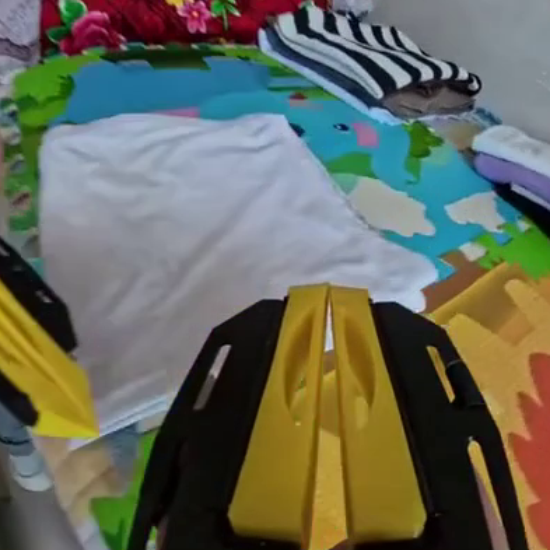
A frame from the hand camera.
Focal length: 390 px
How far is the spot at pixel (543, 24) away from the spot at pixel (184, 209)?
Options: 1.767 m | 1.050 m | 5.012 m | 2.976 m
1.050 m
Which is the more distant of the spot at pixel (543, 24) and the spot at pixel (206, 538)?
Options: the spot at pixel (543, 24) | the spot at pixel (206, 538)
the spot at pixel (543, 24)
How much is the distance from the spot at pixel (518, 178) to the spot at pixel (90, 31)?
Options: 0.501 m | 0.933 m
0.933 m
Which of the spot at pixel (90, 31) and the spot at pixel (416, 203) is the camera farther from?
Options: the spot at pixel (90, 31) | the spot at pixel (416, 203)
the spot at pixel (90, 31)
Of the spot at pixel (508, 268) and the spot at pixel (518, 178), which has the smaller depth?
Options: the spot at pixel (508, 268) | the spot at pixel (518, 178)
the spot at pixel (508, 268)
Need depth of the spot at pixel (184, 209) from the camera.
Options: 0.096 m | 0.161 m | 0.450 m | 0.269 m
0.450 m
